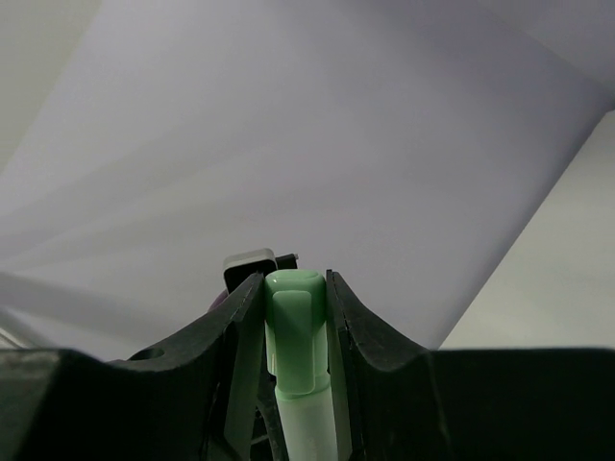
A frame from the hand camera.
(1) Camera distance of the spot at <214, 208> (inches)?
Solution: 28.8
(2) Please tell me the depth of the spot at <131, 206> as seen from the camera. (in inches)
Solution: 28.8
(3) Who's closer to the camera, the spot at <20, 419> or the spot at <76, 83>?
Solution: spot at <20, 419>
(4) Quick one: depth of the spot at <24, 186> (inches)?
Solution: 28.4
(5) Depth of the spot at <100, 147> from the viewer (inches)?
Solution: 28.4
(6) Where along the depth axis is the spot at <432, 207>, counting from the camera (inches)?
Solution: 28.7
